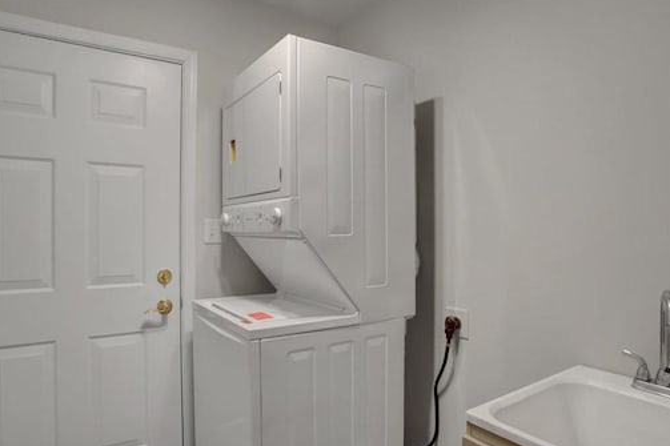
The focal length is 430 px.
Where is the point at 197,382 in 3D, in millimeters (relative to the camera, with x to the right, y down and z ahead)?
(-644, 751, 2029)

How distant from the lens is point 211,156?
224cm

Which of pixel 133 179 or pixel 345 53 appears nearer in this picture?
pixel 345 53

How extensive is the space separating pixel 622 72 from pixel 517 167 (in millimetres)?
448

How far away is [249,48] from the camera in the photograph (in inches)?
93.1

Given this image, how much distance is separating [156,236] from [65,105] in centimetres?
68

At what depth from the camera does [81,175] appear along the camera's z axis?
6.34 ft

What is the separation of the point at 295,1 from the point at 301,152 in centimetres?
123

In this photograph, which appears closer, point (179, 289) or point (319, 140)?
point (319, 140)

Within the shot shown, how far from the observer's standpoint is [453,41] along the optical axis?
76.5 inches

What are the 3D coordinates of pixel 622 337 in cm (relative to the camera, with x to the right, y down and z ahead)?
(90, 36, 135)

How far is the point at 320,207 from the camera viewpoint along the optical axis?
1632 mm

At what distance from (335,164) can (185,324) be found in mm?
1145

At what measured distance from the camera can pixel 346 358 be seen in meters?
1.66

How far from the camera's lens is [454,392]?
1.92 metres

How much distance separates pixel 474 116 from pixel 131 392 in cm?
200

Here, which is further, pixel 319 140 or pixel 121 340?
pixel 121 340

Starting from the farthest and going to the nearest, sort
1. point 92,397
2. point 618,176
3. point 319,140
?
1. point 92,397
2. point 319,140
3. point 618,176

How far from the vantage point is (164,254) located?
2.12m

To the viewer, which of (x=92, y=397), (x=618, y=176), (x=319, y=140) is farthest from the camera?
(x=92, y=397)

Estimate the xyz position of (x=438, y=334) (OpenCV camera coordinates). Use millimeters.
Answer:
(485, 524, 2017)

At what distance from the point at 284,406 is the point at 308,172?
2.75ft

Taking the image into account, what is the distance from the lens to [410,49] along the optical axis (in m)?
2.17
